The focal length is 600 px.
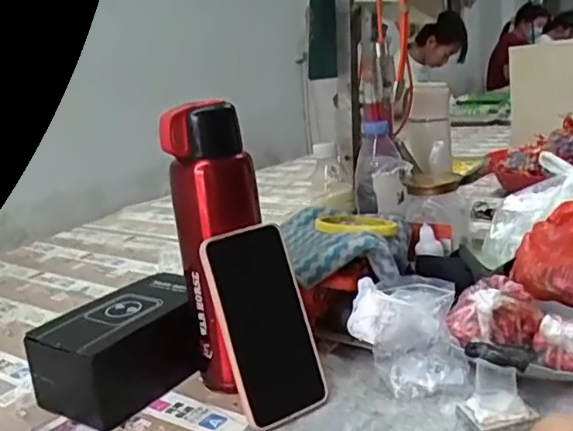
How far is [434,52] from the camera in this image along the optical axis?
244.8 cm

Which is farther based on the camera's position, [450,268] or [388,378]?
[450,268]

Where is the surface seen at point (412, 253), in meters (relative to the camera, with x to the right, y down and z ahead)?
(0.156, 0.047, 0.744)

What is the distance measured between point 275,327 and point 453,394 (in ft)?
0.558

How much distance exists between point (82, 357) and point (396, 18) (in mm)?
591

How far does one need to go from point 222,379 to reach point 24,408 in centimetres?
19.1

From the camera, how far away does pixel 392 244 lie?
26.15 inches

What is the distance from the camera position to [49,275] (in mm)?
930

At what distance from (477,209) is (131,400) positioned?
66.7 cm

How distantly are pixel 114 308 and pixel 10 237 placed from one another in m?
1.795

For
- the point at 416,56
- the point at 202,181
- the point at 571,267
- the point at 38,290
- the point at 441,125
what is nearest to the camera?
the point at 202,181

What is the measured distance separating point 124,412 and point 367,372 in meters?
0.220

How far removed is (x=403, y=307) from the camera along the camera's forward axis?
1.805 ft

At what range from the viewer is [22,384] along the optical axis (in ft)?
1.997

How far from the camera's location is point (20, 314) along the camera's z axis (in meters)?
0.784

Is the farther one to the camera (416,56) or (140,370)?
(416,56)

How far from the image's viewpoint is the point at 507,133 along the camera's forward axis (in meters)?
1.800

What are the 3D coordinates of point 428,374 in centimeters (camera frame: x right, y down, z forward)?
(12.3, 13.7, 52.1)

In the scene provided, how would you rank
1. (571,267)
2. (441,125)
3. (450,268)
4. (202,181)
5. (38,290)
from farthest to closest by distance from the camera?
1. (441,125)
2. (38,290)
3. (450,268)
4. (571,267)
5. (202,181)

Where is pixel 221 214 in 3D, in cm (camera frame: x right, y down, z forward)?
(-5.7, -0.1, 52.9)

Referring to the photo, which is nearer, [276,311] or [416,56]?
[276,311]

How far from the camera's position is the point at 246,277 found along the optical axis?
559mm

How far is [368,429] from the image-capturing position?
47.6cm
